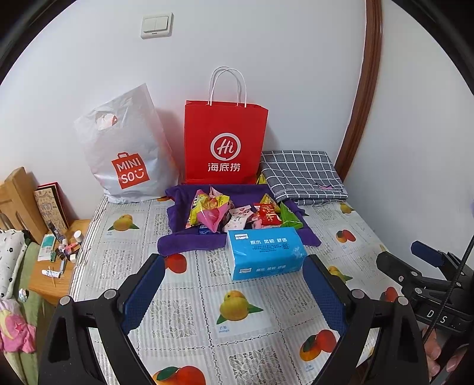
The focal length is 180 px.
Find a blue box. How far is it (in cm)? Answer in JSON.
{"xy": [259, 253], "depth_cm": 33.0}
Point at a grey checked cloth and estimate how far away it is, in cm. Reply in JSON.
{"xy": [303, 177], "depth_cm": 61.5}
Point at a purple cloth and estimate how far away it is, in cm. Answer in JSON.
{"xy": [183, 240], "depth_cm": 37.1}
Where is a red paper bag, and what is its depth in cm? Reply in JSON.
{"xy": [224, 134], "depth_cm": 46.2}
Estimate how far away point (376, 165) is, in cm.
57.3
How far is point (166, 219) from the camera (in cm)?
45.0
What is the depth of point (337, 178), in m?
0.659
